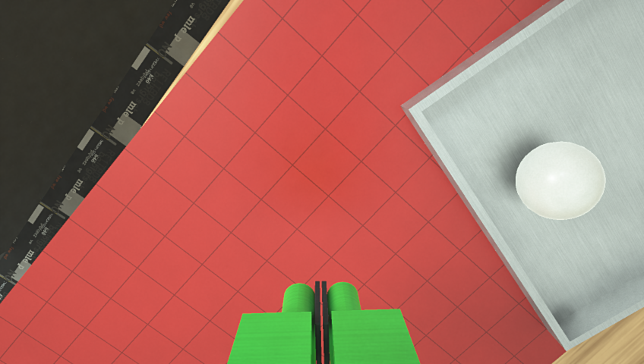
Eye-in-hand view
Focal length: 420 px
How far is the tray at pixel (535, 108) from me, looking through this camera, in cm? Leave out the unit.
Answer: 22.4
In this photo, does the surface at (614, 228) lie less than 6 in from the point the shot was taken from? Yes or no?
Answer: no
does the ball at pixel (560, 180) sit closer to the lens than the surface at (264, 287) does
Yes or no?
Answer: yes
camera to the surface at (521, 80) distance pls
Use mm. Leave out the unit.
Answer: 220
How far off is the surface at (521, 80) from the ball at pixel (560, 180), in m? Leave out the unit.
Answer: 0.058
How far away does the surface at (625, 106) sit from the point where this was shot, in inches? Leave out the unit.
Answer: 8.9
